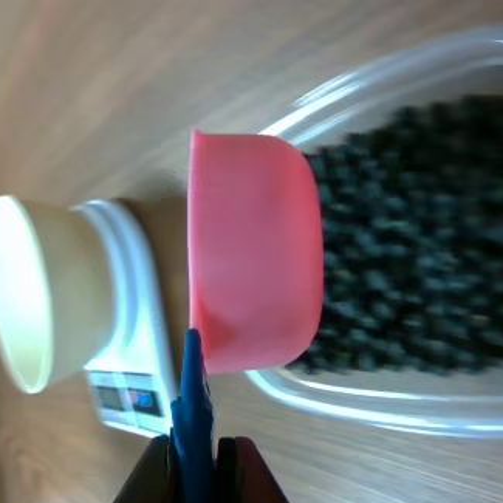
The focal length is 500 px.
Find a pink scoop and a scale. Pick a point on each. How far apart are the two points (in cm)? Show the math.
Pink scoop: pixel (253, 208), depth ~ 13.1 cm
Scale: pixel (129, 372), depth ~ 45.0 cm
Difference in the image plane ~ 13.0 cm
Depth difference = 45.0 - 13.1 = 31.9 cm
Total distance = sqrt(difference in the image plane**2 + depth difference**2) = sqrt(13.0**2 + 31.9**2) = 34.4 cm
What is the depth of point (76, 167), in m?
0.535
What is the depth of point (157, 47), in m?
0.382
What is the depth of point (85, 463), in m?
0.643
